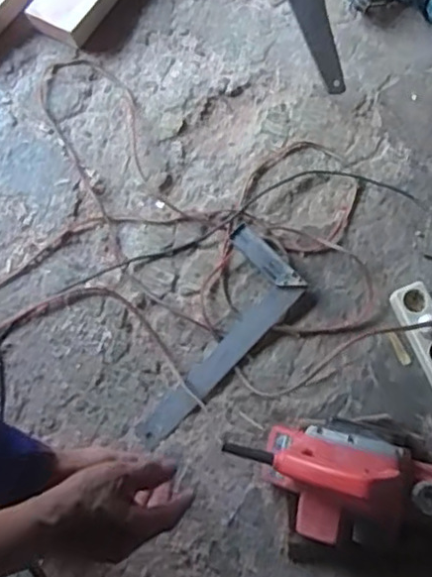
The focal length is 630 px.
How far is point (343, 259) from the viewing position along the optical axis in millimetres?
1085

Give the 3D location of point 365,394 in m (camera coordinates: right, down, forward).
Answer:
(0.239, 0.160, 1.035)

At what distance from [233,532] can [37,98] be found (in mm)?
849

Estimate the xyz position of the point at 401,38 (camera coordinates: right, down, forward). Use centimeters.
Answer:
(37.6, -50.5, 118.3)

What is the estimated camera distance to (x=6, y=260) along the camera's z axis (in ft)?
3.814

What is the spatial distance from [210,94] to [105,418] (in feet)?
2.016

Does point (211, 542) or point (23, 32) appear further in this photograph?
point (23, 32)

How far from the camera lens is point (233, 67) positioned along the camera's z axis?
121.6 cm

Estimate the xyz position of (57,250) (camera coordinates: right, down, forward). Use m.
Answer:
(-0.275, -0.076, 1.158)

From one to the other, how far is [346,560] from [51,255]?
673mm

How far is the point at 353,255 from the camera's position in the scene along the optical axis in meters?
1.067

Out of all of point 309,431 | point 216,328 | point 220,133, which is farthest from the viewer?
point 220,133

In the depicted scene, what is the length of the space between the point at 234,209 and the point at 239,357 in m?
0.257

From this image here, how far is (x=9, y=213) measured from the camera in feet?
3.901

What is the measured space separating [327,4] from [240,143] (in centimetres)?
36.3

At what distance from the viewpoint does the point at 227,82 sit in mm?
1210

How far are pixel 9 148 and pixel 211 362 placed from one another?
0.565 meters

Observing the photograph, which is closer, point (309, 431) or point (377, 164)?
point (309, 431)

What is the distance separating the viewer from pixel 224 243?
1102mm

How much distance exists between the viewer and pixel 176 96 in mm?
1219

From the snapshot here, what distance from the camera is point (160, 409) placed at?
3.499 ft

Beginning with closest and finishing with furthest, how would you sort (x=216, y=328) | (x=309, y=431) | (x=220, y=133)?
1. (x=309, y=431)
2. (x=216, y=328)
3. (x=220, y=133)

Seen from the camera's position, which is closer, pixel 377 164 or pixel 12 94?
pixel 377 164
